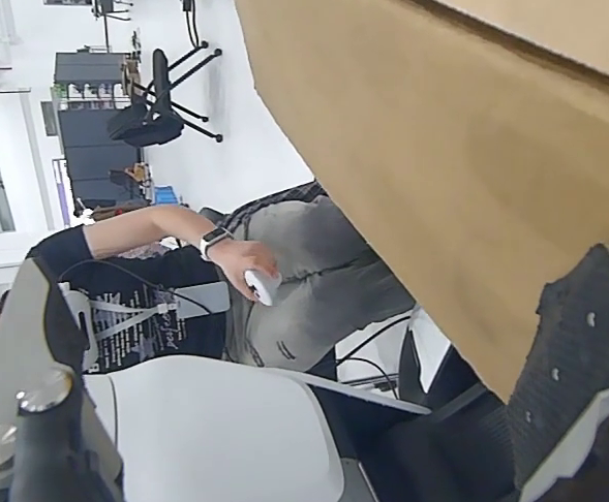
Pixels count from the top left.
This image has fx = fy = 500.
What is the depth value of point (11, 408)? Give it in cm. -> 8.6
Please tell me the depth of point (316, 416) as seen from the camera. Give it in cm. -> 46.0
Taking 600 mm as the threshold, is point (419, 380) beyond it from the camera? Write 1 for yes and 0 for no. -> 1
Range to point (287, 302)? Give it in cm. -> 96.2
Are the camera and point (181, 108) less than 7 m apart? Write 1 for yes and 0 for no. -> 1
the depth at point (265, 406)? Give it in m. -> 0.446
